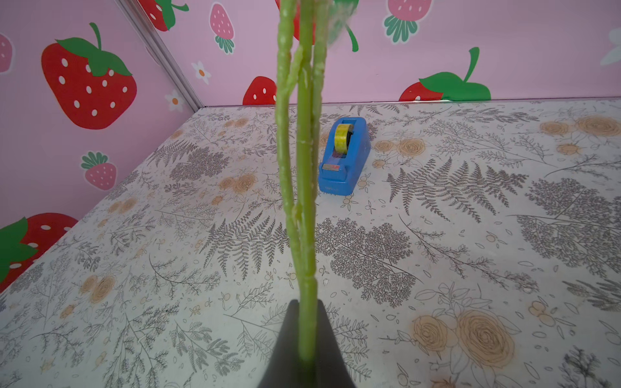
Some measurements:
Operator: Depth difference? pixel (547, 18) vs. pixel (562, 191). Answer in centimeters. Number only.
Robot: 5.4
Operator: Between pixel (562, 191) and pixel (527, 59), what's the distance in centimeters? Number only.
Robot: 21.3
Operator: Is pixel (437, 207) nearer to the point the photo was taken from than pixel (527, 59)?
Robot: Yes.
